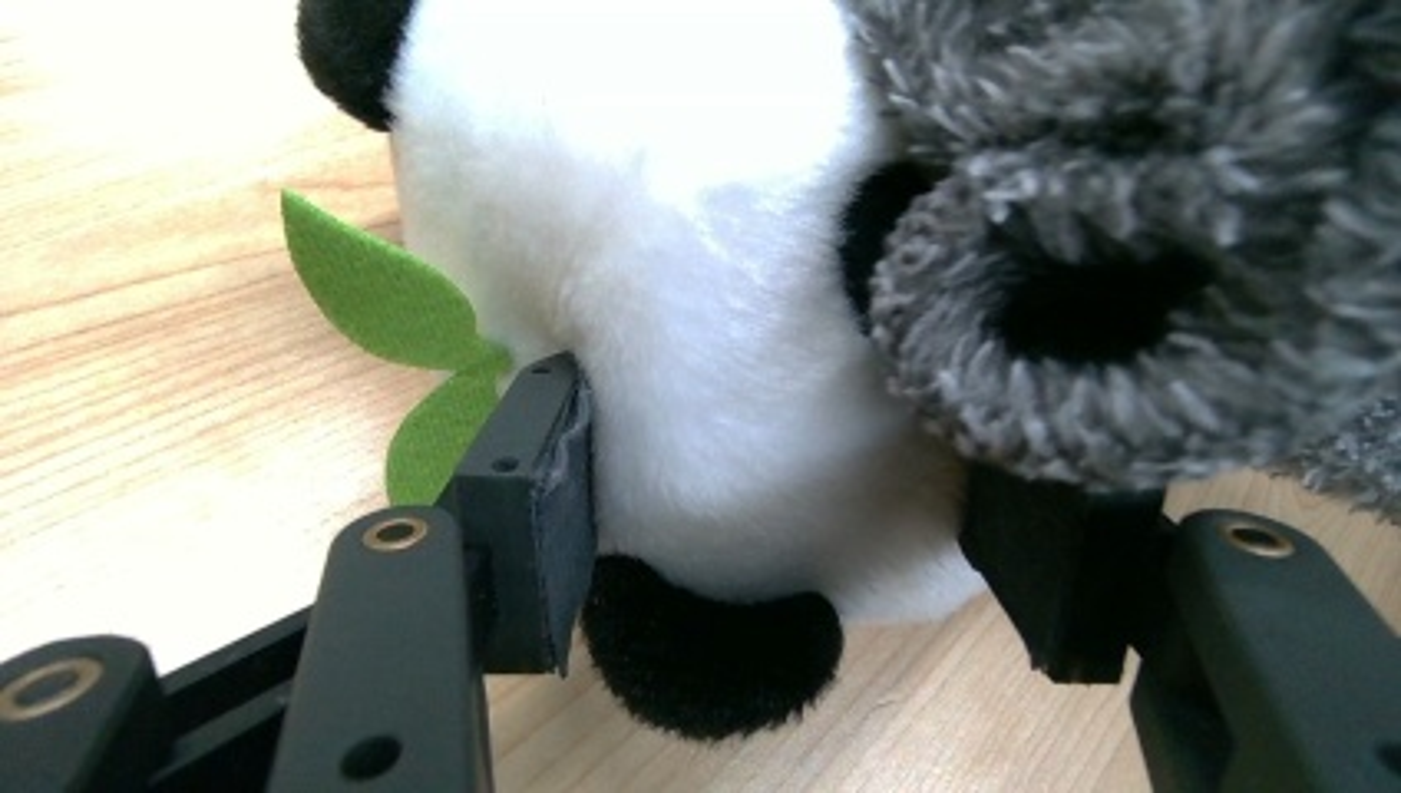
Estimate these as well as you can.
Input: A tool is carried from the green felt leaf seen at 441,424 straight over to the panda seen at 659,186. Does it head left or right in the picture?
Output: Right.
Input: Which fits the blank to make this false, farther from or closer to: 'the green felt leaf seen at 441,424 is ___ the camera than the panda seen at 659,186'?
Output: Closer to.
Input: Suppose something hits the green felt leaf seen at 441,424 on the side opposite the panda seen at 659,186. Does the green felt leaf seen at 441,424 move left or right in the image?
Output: Right.
